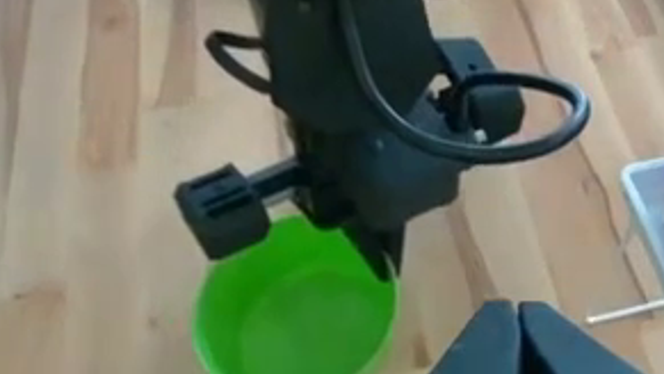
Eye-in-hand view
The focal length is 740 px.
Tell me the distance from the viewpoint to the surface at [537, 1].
About 62 cm.
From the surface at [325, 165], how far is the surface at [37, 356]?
About 24 cm.
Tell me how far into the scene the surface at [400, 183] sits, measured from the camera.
About 33 cm.
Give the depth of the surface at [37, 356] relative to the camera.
About 48 cm.
